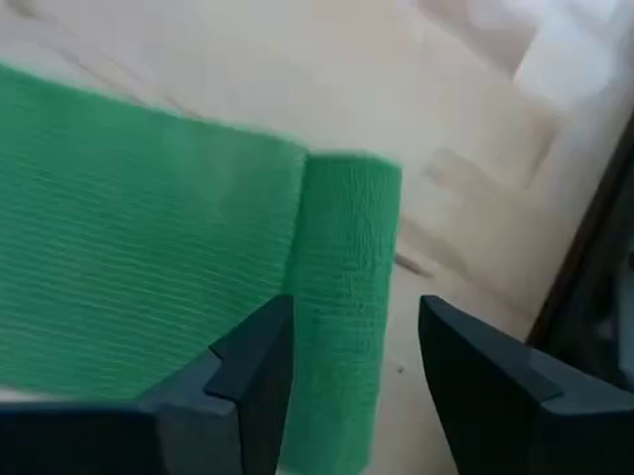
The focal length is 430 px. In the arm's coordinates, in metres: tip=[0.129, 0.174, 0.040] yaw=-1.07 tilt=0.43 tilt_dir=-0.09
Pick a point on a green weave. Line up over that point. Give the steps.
Green weave: pixel (105, 222)
Where the gripper would land: (333, 297)
Offset right in the image ≈ -0.071 m
Offset up in the image ≈ 0.024 m
Image right, in the arm's axes = (cos(yaw), sin(yaw)) = (cos(-1.07), sin(-1.07)) = (0.480, -0.877)
Image up, in the arm's axes = (-sin(yaw), cos(yaw)) = (0.877, 0.480)
Move = offset right · image right + offset up · image up = -0.071 · (0.480, -0.877) + 0.024 · (0.877, 0.480) = (-0.013, 0.074) m
Goal = tip + move = (0.129, 0.174) + (-0.013, 0.074) = (0.116, 0.248) m
Length of the move = √((-0.013)² + 0.074²) = 0.075 m
Lined up already (within 0.02 m)? 0.075 ≥ 0.02, so no
